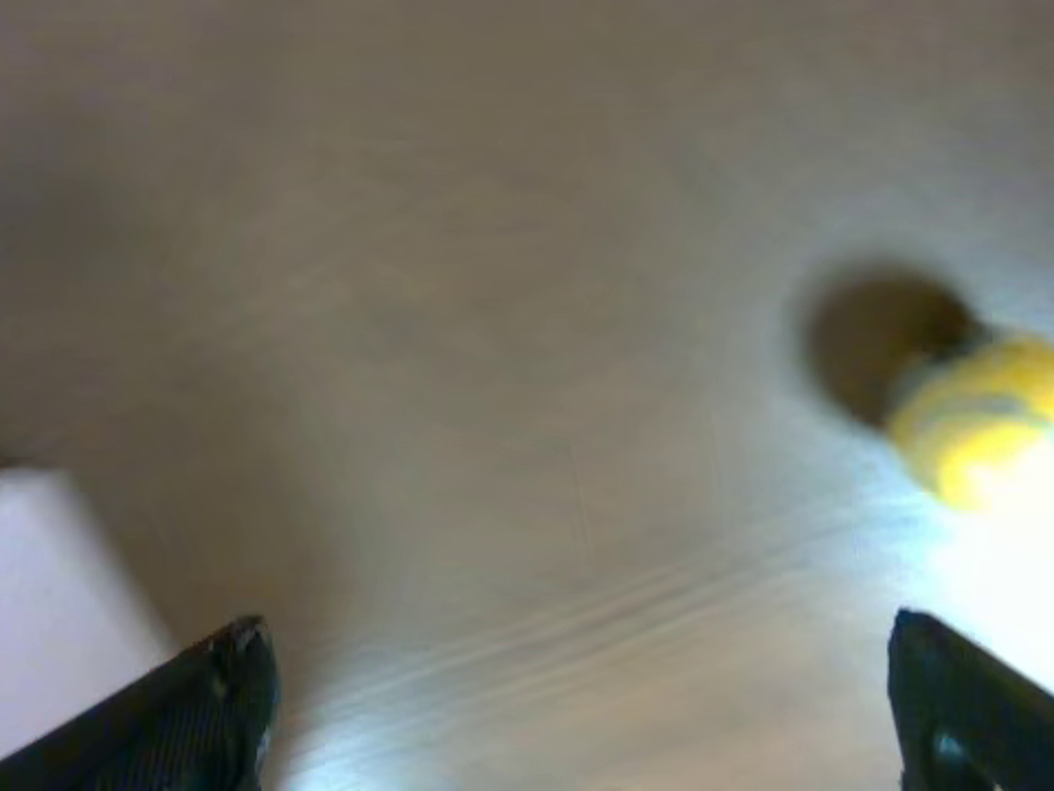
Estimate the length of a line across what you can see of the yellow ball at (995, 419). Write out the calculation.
True size ≈ 4.6 cm
Opposite edges: (964, 350), (1030, 496)
Size in the image = √((1030 − 964)² + (496 − 350)²) = 160 px
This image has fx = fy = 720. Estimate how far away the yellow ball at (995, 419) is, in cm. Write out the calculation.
Depth = focal length × true size ÷ size in the image = 720 × 4.6 ÷ 160 = 20.7 cm
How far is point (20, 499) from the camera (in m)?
0.258
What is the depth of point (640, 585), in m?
0.278
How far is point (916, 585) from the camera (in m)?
0.277
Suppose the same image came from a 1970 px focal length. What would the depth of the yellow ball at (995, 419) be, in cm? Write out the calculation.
Depth = focal length × true size ÷ size in the image = 1970 × 4.6 ÷ 160 = 56.6 cm
